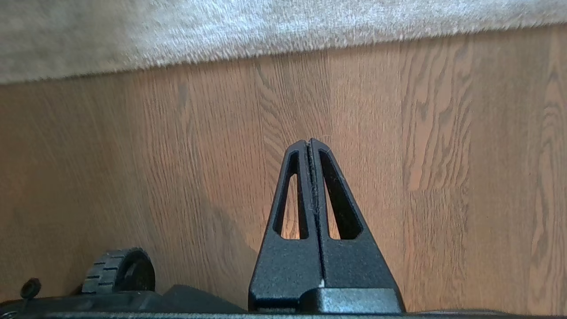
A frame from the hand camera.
### The floor @ <443, 177> is how far from the camera?
53.1 cm

### please estimate depth for the spot at pixel <533, 169>
52.9 cm

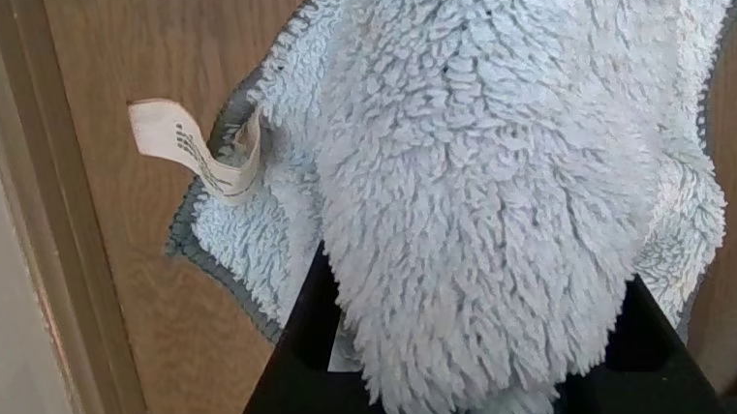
### The spot at pixel <14, 386> is how far from the camera?
44.4 cm

### please estimate depth for the spot at pixel <143, 7>
44.7 cm

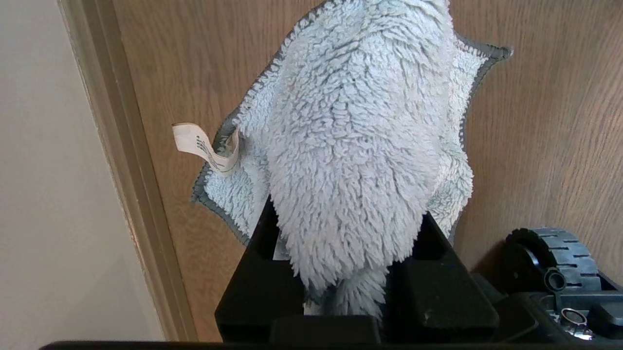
### The spot at pixel <277, 40> is how far from the camera?
41.6 cm

### please estimate depth for the pale baseboard @ <126, 170>
43.0 cm

